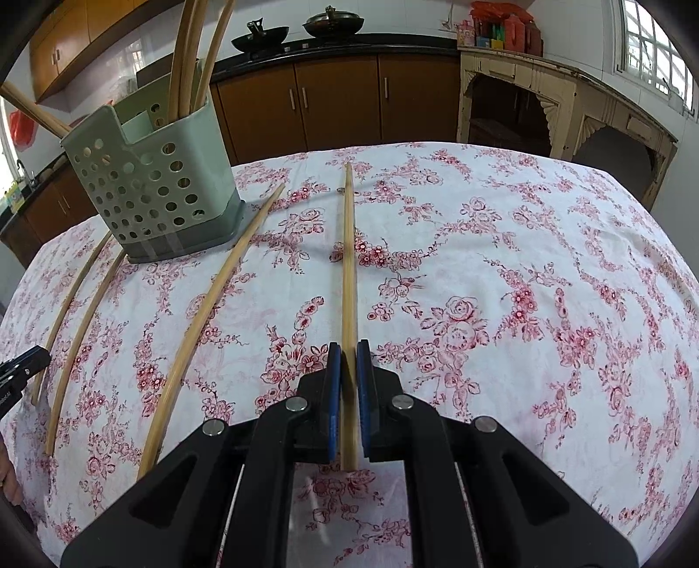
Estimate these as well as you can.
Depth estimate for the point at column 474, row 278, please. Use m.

Approximately 0.155 meters.

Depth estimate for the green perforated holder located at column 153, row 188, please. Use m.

Approximately 0.145 meters.

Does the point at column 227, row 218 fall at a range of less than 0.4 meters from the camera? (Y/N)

Y.

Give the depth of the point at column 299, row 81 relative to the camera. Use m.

Approximately 0.946 meters.

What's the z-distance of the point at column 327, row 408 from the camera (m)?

Approximately 0.075 meters.

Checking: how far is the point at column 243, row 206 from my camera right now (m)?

Approximately 0.223 meters.

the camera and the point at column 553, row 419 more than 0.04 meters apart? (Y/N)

Y.

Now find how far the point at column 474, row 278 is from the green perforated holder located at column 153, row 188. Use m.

Approximately 0.226 meters.

